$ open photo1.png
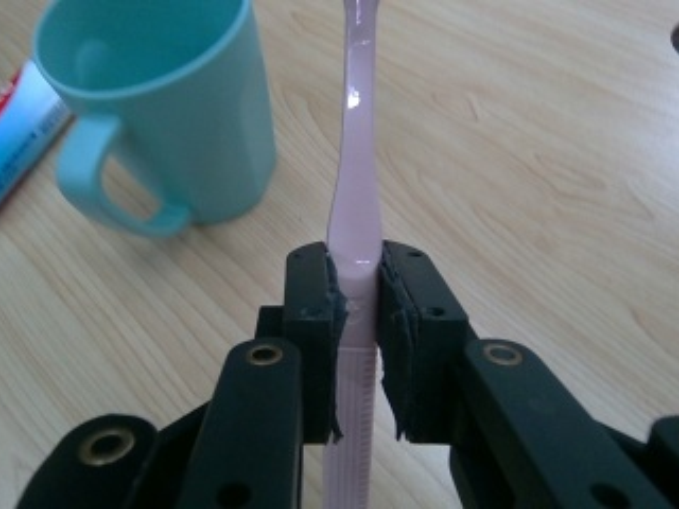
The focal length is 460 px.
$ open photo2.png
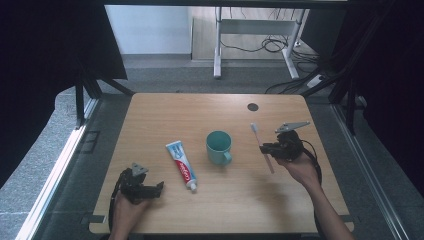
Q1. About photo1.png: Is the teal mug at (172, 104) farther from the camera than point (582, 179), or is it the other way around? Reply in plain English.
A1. Point (582, 179).

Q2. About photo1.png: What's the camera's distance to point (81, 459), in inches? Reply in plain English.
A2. Close to 2.1 in.

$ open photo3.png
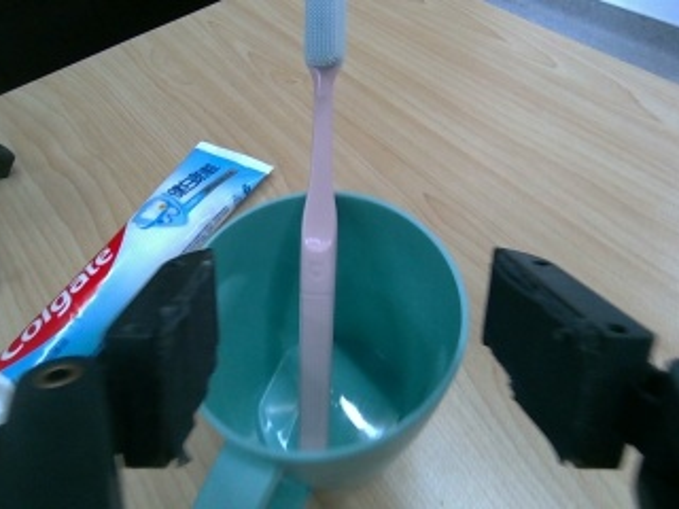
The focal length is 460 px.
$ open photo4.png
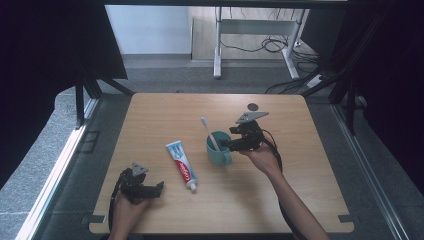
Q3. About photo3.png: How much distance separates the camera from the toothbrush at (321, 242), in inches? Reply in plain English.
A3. Somewhere near 6.0 in.

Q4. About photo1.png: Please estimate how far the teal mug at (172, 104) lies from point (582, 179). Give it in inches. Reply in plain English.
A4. About 7.9 in, straight-line.

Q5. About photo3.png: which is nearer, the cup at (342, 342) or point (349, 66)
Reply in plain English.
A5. The cup at (342, 342) is closer.

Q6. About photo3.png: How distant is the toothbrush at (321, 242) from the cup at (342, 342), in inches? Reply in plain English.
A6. Approximately 3.4 in.

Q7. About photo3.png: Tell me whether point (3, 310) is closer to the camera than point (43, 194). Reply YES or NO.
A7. YES

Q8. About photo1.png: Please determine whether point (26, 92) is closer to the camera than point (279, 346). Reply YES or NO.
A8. NO

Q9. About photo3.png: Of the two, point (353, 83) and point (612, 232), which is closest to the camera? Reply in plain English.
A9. point (612, 232)

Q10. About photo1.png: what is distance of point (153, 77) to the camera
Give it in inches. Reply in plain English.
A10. It's about 9.1 in away.

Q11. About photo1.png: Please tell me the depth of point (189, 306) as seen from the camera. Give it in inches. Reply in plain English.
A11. Depth: 8.9 in.

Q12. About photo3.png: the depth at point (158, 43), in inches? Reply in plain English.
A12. Estimated at 16.4 in.

